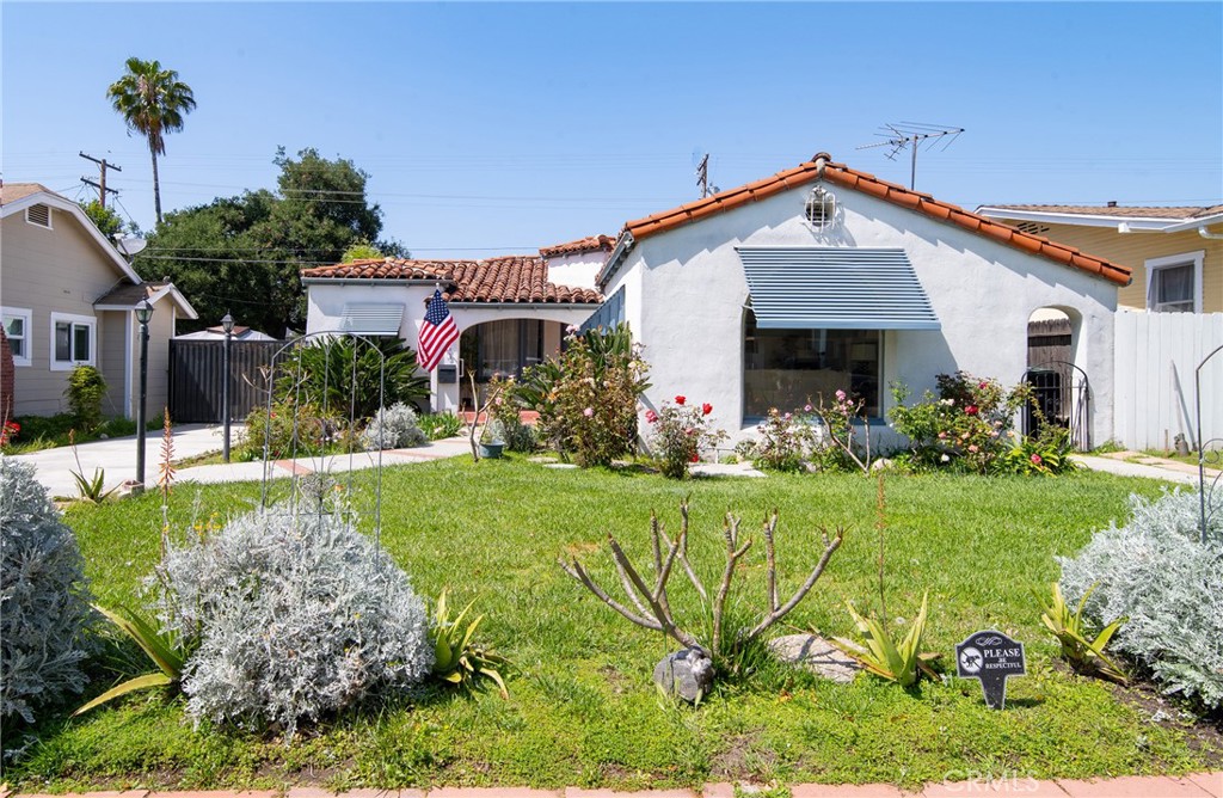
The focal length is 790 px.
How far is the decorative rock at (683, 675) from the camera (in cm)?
418.0
